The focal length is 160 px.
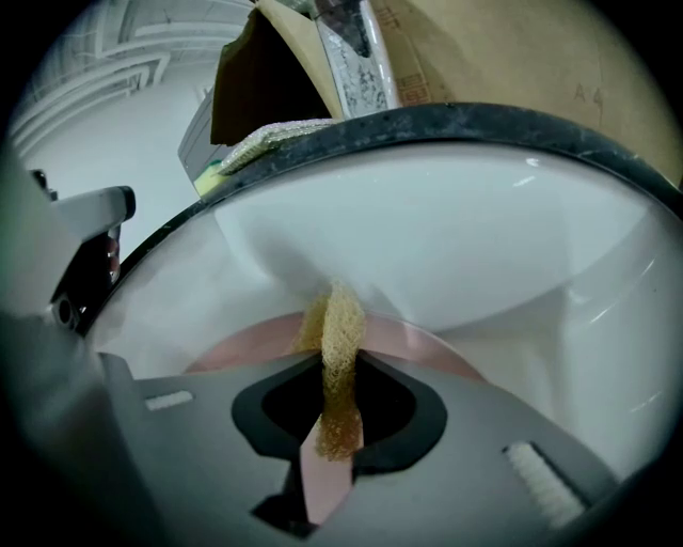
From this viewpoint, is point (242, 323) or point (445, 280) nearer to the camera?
point (445, 280)

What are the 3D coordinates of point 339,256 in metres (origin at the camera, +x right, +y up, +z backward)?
(-0.003, 0.010, -0.118)

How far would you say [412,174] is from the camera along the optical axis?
0.07 meters

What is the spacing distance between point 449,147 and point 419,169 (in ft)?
0.05

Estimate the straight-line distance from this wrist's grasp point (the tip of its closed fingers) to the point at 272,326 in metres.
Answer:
0.07

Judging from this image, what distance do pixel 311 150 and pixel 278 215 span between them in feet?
0.22

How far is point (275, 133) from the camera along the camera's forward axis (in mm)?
77

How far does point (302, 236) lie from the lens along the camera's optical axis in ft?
0.41

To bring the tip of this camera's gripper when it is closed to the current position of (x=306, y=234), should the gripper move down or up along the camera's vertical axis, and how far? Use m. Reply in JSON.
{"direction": "up", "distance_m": 0.081}

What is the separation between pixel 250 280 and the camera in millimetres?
192

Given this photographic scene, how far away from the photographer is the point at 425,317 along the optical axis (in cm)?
11.0

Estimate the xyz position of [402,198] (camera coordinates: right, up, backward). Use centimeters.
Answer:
(3.0, 3.6, -7.5)

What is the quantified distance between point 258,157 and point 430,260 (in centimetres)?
12.8

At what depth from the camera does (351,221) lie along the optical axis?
97 millimetres

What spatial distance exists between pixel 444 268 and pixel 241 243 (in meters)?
0.21

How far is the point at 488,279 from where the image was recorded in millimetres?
74

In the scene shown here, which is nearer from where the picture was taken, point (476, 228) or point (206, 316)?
point (476, 228)

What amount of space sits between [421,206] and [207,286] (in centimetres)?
23.2

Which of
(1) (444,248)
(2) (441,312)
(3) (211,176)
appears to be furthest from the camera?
(3) (211,176)

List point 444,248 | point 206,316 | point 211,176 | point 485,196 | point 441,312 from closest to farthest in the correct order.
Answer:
point 485,196
point 444,248
point 441,312
point 211,176
point 206,316

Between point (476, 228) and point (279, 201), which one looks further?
point (279, 201)

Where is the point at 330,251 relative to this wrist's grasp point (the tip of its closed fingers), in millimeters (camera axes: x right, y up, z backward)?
(-3, 67, -13)

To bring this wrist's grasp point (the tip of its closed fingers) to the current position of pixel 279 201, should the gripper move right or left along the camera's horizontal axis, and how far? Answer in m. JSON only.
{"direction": "left", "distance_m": 0.043}

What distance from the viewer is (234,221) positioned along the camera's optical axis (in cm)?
16.2

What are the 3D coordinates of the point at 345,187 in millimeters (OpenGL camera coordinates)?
(1, 47, -85)

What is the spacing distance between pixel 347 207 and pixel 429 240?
0.167 feet

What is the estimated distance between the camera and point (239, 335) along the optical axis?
0.14 m
